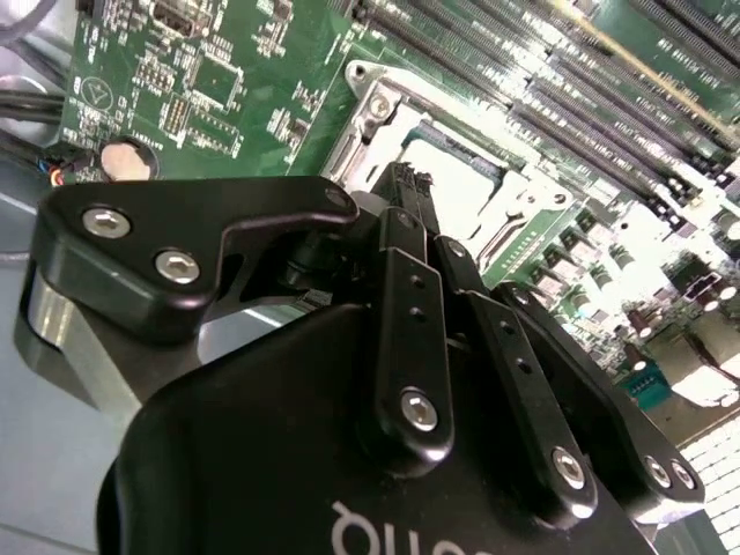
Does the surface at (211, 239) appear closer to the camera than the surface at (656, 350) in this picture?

yes

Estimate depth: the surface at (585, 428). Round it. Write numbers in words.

ten centimetres

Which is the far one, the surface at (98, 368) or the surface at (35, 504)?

the surface at (35, 504)

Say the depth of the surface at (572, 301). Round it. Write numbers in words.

twenty-two centimetres

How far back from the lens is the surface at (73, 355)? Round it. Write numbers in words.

eight centimetres

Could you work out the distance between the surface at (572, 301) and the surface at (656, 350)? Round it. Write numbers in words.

five centimetres

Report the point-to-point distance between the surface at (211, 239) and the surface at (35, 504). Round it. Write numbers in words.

eleven centimetres

